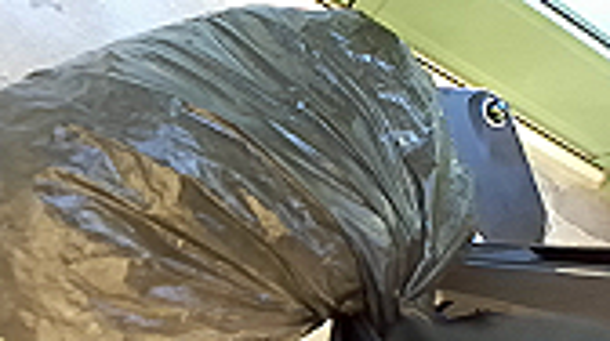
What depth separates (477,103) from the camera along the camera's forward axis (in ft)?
1.996

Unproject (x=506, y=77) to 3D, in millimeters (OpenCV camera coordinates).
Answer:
(603, -278, 983)

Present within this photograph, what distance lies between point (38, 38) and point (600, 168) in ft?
5.061

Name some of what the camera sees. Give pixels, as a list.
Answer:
- trash bag (226, 172)

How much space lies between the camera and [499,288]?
0.763 feet

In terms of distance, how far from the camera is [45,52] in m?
0.700

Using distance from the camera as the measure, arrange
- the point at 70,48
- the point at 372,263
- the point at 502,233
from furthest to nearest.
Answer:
the point at 70,48 > the point at 502,233 > the point at 372,263

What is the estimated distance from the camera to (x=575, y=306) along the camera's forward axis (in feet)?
0.671

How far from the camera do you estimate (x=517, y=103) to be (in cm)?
101.1

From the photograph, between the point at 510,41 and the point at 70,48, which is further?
the point at 510,41

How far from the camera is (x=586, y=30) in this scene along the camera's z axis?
2.878ft

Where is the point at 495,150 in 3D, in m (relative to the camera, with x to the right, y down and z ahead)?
(0.343, -0.036, 0.592)

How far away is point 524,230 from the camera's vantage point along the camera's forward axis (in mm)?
557

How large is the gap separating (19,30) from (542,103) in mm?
1374

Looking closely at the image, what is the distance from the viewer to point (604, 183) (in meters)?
1.034

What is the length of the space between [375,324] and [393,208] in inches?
1.65

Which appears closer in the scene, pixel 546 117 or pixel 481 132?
pixel 481 132

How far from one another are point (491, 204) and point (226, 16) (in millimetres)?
536
